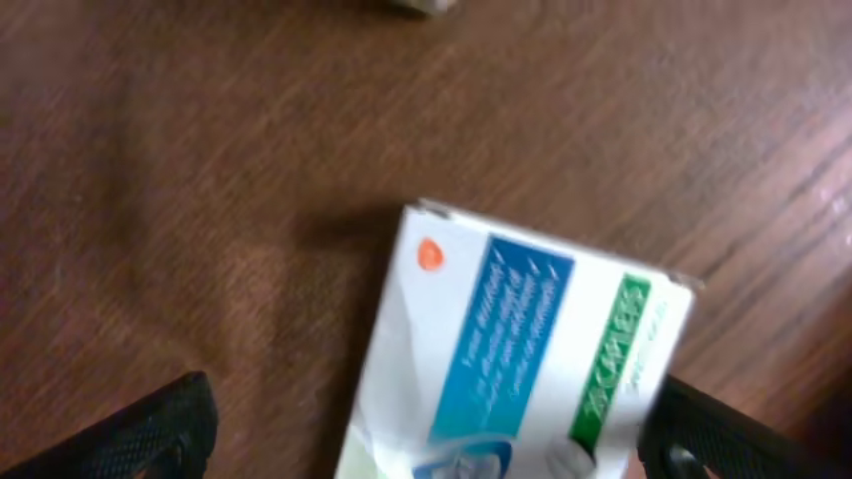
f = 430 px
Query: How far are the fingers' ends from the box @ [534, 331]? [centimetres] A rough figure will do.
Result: 3 centimetres
